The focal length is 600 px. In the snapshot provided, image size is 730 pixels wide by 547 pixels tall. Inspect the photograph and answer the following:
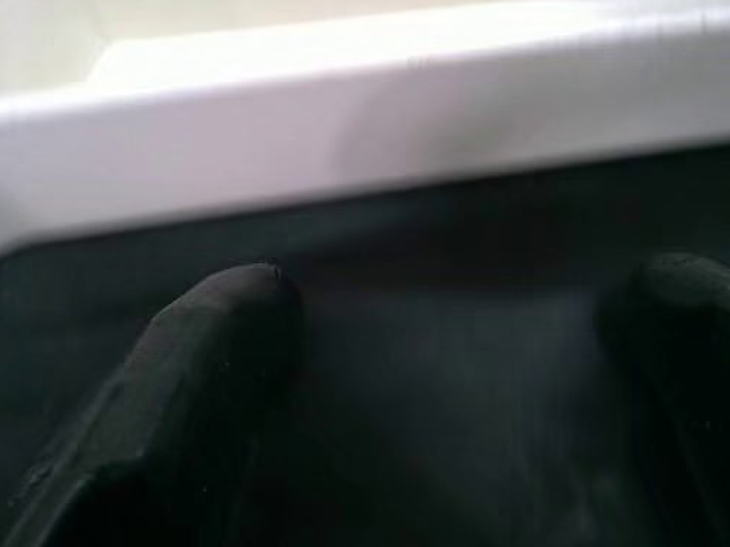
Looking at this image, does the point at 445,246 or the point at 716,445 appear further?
the point at 445,246

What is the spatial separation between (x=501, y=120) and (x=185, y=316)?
0.057 meters

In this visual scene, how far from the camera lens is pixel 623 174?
10.6cm

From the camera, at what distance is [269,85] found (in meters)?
0.082

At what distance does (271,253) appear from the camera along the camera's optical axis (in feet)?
0.354

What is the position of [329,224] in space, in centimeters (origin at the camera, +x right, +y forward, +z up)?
(-0.6, 10.9, 0.9)

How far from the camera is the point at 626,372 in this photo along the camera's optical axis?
0.093 m

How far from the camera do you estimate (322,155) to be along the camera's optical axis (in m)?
0.098

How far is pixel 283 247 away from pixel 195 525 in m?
0.053

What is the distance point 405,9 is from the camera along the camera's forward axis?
0.159 m

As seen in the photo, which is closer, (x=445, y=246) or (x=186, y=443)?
(x=186, y=443)

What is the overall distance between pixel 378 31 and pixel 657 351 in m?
0.113

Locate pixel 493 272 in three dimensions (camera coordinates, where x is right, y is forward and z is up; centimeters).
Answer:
(2.2, 10.2, 0.0)

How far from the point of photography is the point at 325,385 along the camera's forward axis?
3.70 inches

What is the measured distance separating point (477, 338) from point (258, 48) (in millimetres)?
106

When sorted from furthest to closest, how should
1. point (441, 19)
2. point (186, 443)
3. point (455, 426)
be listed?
point (441, 19) > point (455, 426) > point (186, 443)

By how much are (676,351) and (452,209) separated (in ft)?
0.148

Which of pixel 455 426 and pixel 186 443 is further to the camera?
pixel 455 426

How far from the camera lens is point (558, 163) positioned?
10.7 centimetres

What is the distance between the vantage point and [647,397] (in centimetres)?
9.0

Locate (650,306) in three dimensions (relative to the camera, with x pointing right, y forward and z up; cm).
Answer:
(4.3, 8.7, -0.5)

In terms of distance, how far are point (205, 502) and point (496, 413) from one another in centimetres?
4.4

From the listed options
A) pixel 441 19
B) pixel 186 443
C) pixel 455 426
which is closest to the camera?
pixel 186 443
